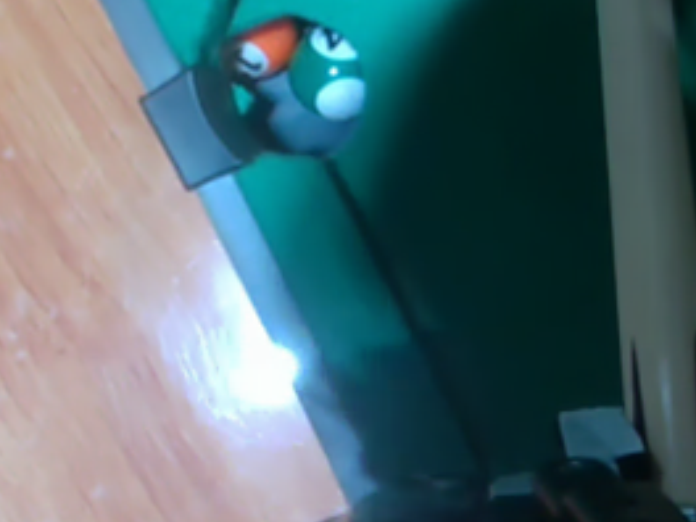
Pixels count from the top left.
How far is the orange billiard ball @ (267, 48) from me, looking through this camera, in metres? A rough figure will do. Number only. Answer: 0.30
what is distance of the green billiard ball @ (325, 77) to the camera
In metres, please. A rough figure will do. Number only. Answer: 0.30
